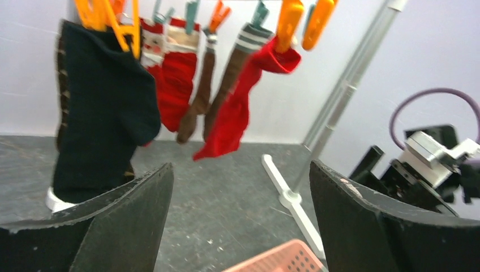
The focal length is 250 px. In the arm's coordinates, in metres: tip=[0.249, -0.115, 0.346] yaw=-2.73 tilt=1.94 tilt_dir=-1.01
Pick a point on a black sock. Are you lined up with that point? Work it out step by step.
Black sock: at (114, 116)
Going straight down, the gripper lands: below the image
Gap right in the image ≈ -0.126 m
Gap up in the image ≈ 0.124 m
Image right, in the arm's axes = (cos(yaw), sin(yaw)) = (cos(-2.73), sin(-2.73)) = (-0.916, -0.400)
Image up, in the arm's axes = (-sin(yaw), cos(yaw)) = (0.400, -0.916)
Move = gap right × image right + gap up × image up = -0.126 × (-0.916, -0.400) + 0.124 × (0.400, -0.916) = (0.165, -0.063) m
Target = tip + move = (0.249, -0.115) + (0.165, -0.063) = (0.414, -0.178) m
Length of the move = √(0.165² + (-0.063)²) = 0.177 m
Lined up (within 0.02 m)? 0.177 ≥ 0.02, so no
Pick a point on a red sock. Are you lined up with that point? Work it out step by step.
Red sock: at (179, 65)
Going straight down, the gripper lands: below the image
Gap right in the image ≈ -0.116 m
Gap up in the image ≈ 0.382 m
Image right, in the arm's axes = (cos(yaw), sin(yaw)) = (cos(-2.73), sin(-2.73)) = (-0.916, -0.400)
Image up, in the arm's axes = (-sin(yaw), cos(yaw)) = (0.400, -0.916)
Move = gap right × image right + gap up × image up = -0.116 × (-0.916, -0.400) + 0.382 × (0.400, -0.916) = (0.259, -0.304) m
Target = tip + move = (0.249, -0.115) + (0.259, -0.304) = (0.508, -0.419) m
Length of the move = √(0.259² + (-0.304)²) = 0.399 m
Lined up (within 0.02 m)? 0.399 ≥ 0.02, so no
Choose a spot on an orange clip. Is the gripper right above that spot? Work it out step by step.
Orange clip: at (221, 15)
Going straight down, the gripper lands: below the image
Gap right in the image ≈ -0.064 m
Gap up in the image ≈ 0.398 m
Image right, in the arm's axes = (cos(yaw), sin(yaw)) = (cos(-2.73), sin(-2.73)) = (-0.916, -0.400)
Image up, in the arm's axes = (-sin(yaw), cos(yaw)) = (0.400, -0.916)
Move = gap right × image right + gap up × image up = -0.064 × (-0.916, -0.400) + 0.398 × (0.400, -0.916) = (0.218, -0.339) m
Target = tip + move = (0.249, -0.115) + (0.218, -0.339) = (0.467, -0.454) m
Length of the move = √(0.218² + (-0.339)²) = 0.403 m
Lined up (within 0.02 m)? 0.403 ≥ 0.02, so no
